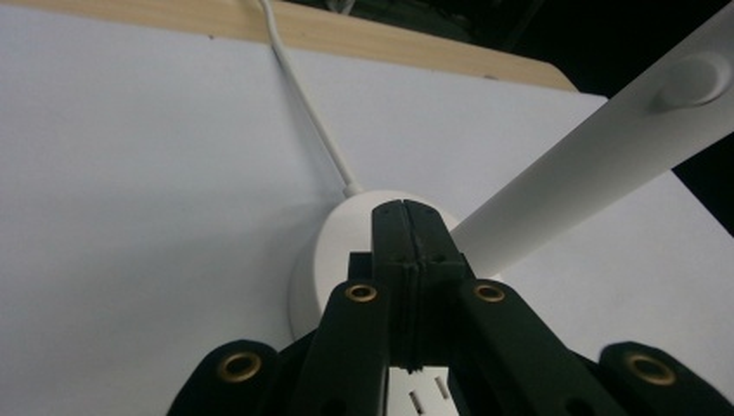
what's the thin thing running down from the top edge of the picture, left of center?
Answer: a white cord
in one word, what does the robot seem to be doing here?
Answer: pressing
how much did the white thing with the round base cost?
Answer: i can't tell its price from a photo.
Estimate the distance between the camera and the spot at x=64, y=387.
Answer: 11.0 centimeters
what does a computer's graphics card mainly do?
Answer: it renders the images and video that get shown on the screen.
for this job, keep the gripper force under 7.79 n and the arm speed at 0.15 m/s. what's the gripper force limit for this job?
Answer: the gripper force should stay under 7.79 n.
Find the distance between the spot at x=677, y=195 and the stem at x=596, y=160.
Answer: 52.6 centimeters
